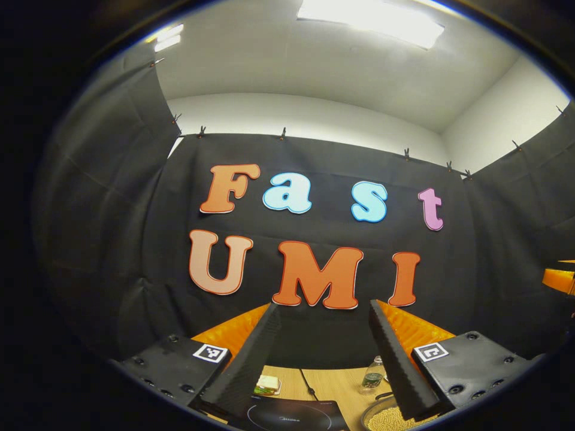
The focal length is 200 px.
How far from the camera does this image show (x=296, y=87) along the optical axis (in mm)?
2112

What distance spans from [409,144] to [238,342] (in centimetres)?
265.4

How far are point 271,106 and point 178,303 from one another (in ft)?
8.494

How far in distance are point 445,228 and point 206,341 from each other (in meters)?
1.081

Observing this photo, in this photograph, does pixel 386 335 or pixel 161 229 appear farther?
pixel 161 229

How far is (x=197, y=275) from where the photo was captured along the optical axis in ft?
2.340

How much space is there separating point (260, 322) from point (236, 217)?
0.747 metres

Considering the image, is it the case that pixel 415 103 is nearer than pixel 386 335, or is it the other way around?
pixel 386 335

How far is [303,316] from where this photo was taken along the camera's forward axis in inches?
25.11

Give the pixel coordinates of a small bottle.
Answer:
(374,374)

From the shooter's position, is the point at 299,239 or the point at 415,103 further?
the point at 415,103

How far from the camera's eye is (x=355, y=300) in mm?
633

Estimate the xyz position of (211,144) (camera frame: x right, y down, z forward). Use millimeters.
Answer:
(-538, -536, 1135)

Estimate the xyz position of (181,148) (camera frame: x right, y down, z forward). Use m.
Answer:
(-0.770, -0.523, 1.103)

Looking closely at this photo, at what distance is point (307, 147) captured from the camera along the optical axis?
3.437 ft

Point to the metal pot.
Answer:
(383, 419)

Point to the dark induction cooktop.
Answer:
[290,418]

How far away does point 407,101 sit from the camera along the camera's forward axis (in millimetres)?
1709

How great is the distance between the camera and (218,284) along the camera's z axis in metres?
0.699

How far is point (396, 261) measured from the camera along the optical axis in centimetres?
67.9
